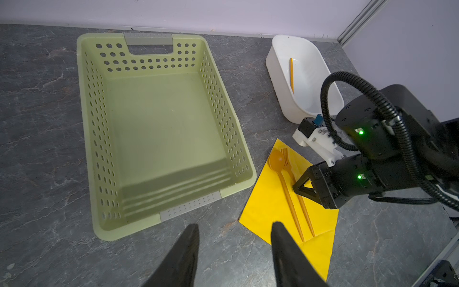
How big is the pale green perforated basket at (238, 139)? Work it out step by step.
Actual size ≈ 29.5 cm
Opposite edges: (158, 35), (175, 216)
Size in the image = √((175 - 158)² + (216 - 35)²) = 182 px
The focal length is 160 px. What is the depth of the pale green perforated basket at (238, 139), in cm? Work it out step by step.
Distance from the camera = focal length · actual size / size in the image = 160 · 29.5 / 182 = 25.9 cm
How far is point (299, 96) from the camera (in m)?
0.476
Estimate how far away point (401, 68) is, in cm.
57.4
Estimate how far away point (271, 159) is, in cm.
35.7
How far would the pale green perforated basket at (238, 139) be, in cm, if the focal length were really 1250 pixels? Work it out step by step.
Distance from the camera = focal length · actual size / size in the image = 1250 · 29.5 / 182 = 202.6 cm
